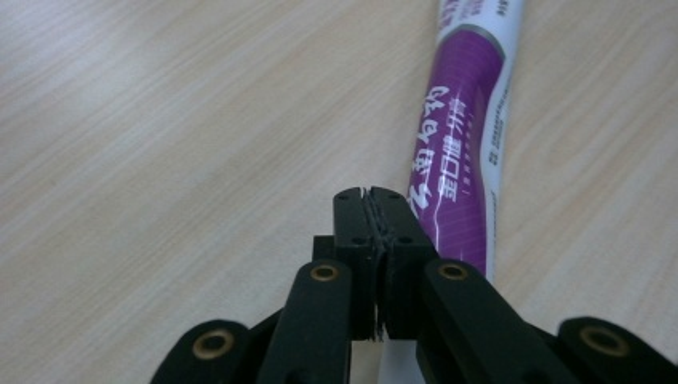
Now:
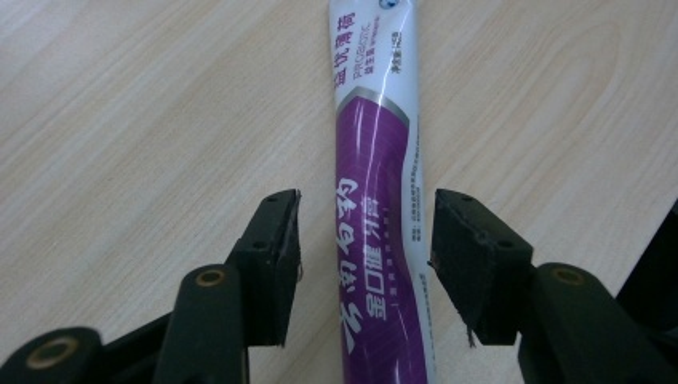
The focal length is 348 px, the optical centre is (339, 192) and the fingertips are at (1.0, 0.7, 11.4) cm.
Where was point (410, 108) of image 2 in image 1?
[508, 44]
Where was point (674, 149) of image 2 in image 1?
out of view
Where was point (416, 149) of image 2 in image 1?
[506, 86]
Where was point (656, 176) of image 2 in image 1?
out of view
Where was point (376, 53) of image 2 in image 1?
[484, 2]
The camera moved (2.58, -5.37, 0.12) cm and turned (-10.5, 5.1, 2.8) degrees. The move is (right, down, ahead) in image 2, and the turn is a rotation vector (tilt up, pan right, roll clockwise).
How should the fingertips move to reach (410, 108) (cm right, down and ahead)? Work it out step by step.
In image 1: (508, 44)
Lens distortion: small
With the camera's turn undone = (508, 44) rotated by (10.5, -5.1, -2.8) degrees = (477, -39)
Disparity in y = -39 − 108 = -147 px
Pixels from centre = -39 − 192 = -231 px
Depth = (focal length × move down − pixels from centre × move ahead) / disparity = (348 × (-5.37) − (-231) × 0.12) / (-147) = (-1868.76 − (-27.72)) / (-147) = -1841.04 / (-147) = 12.5 cm
Right of the camera = (x − centre x) × depth / focal length = (410 − 339) × 12.5 / 348 = 2.6 cm
Down from the camera = (y − centre y) × depth / focal length = (108 − 192) × 12.5 / 348 = -3.0 cm
From the fingertips = (right, down, depth) − fingertips = (2.6, -3.0, 12.5) − (1.0, 0.7, 11.4) = (1.6, -3.7, 1.1) cm
Would the fingertips close on that exact spot? no
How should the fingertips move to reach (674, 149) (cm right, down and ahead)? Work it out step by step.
In image 1: out of view, so can't triangulate
Depth by eye ≈ 15.1 cm
Right of the camera ≈ 14.7 cm
Down from the camera ≈ -1.9 cm
From the fingertips = (right, down, depth) − fingertips = (14.7, -1.9, 15.1) − (1.0, 0.7, 11.4) = (13.7, -2.6, 3.7) cm
Would the fingertips close on that exact spot? no
